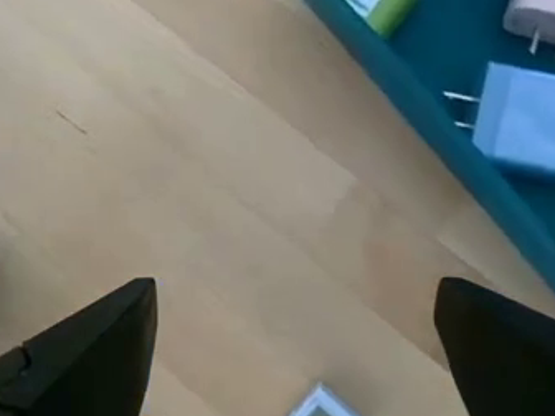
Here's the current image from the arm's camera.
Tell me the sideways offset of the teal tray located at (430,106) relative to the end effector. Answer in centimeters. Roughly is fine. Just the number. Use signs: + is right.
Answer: +6
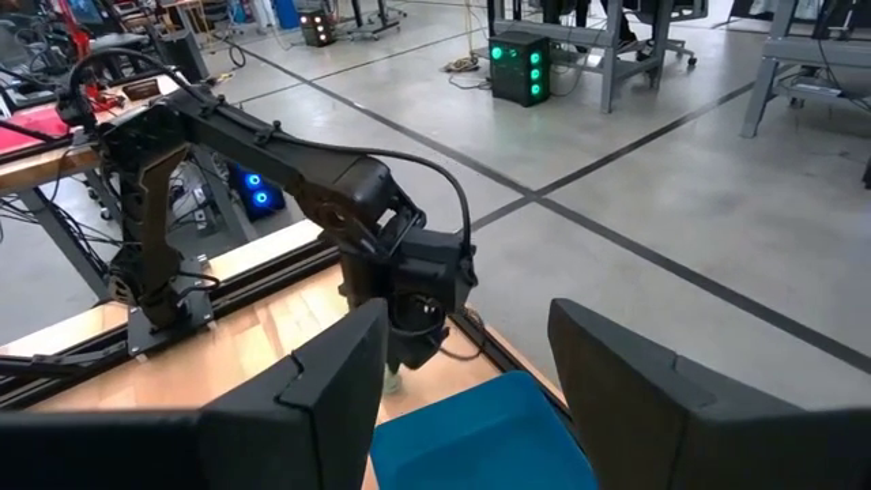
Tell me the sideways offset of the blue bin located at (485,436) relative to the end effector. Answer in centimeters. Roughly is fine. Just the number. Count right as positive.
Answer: +5
